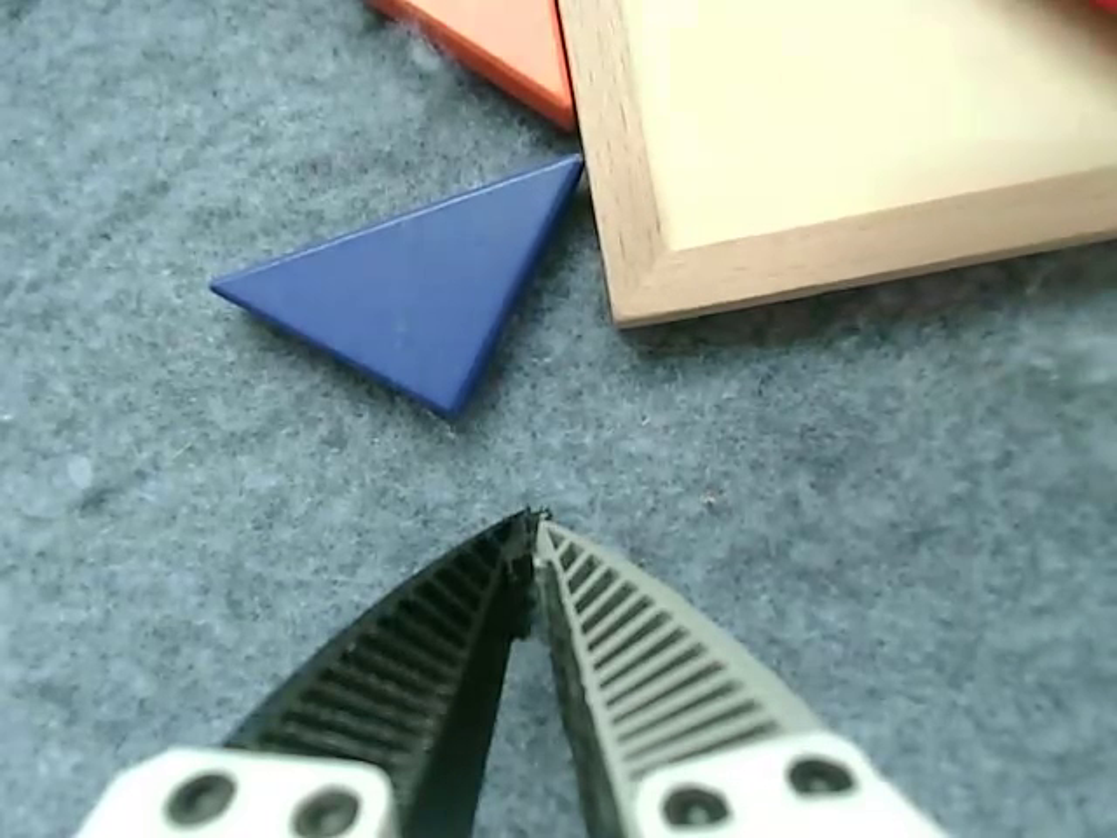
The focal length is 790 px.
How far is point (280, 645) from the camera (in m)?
0.137
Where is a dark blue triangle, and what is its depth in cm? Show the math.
Location: (409, 295)
Edge pixels: (394, 219), (460, 408)
Size in pixels = sqrt((460 - 394)^2 + (408 - 219)^2) = 200 px
Actual size: about 3.3 cm
Distance = focal length * actual size / size in pixels = 790 * 3.3 / 200 = 13.0 cm
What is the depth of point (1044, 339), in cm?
12.8
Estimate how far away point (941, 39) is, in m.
0.130
